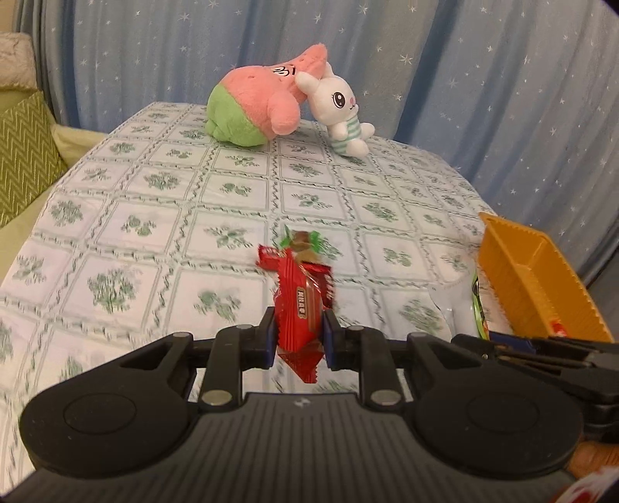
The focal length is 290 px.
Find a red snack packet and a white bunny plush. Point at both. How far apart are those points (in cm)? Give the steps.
Red snack packet: at (297, 297), depth: about 13.1 cm
White bunny plush: at (334, 107), depth: about 43.9 cm
Difference in the image plane: about 25.8 cm
Depth difference = 43.9 - 13.1 = 30.8 cm
Straight-line distance = sqrt(difference in the image plane^2 + depth difference^2) = sqrt(25.8^2 + 30.8^2) = 40.2 cm
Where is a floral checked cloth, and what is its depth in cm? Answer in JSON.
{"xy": [140, 248], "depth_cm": 25.1}
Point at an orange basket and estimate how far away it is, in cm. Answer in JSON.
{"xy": [536, 285], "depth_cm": 37.4}
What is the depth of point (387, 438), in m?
0.047
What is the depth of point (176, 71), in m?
0.692
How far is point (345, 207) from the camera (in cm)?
38.1
